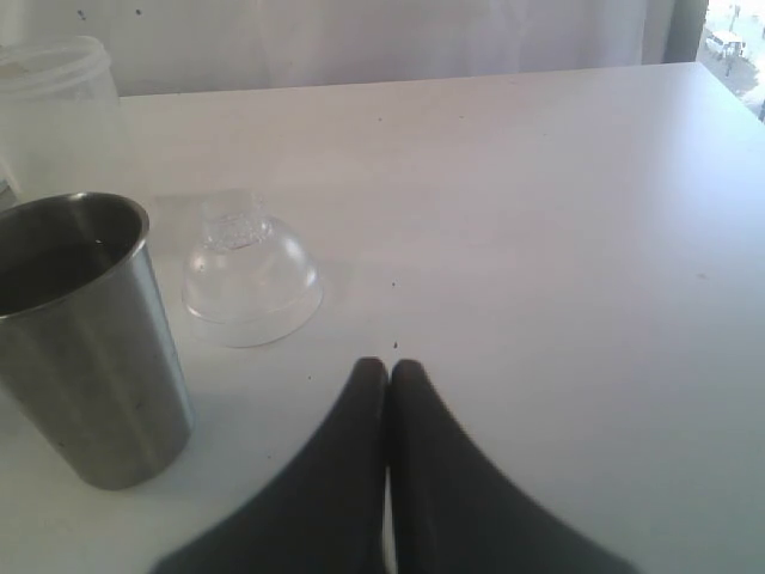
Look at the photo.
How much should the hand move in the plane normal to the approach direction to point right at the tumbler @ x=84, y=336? 4.5 in to the left, then 1.3 in down
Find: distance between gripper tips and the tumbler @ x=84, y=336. 6.3 in
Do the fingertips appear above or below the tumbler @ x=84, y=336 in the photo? below
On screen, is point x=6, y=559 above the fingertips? no
